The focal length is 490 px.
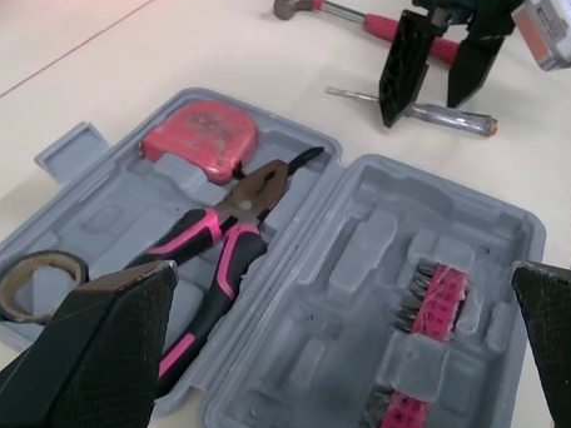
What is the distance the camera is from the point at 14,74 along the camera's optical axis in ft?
1.24

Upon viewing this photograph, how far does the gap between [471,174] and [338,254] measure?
127 millimetres

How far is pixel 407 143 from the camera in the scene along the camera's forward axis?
348 mm

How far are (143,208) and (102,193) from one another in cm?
2.7

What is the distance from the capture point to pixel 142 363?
0.269ft

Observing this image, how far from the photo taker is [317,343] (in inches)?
9.07

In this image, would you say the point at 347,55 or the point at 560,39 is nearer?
the point at 560,39

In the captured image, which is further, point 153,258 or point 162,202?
point 162,202

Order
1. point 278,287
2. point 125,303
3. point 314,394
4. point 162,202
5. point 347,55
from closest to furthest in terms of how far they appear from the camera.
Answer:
point 125,303 < point 314,394 < point 278,287 < point 162,202 < point 347,55

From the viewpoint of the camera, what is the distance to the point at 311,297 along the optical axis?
0.25 m

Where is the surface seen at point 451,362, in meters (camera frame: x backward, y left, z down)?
(-0.226, -0.078, 0.069)

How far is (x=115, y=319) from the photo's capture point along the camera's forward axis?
71 millimetres

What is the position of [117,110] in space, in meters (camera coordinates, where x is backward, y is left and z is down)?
(-0.354, 0.118, -0.072)

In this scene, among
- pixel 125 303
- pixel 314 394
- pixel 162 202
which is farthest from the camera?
pixel 162 202

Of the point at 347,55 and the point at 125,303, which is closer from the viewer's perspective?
the point at 125,303

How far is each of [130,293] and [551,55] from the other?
27.4cm

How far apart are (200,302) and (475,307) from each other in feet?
0.45

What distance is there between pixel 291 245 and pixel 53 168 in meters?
0.14

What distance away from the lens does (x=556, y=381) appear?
0.08 m

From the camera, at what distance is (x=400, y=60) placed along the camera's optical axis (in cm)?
32.6

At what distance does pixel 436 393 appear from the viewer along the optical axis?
0.694 ft

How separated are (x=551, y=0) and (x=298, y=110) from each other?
0.17 meters

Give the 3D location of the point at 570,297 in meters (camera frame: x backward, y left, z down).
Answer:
(-0.081, -0.048, 0.014)
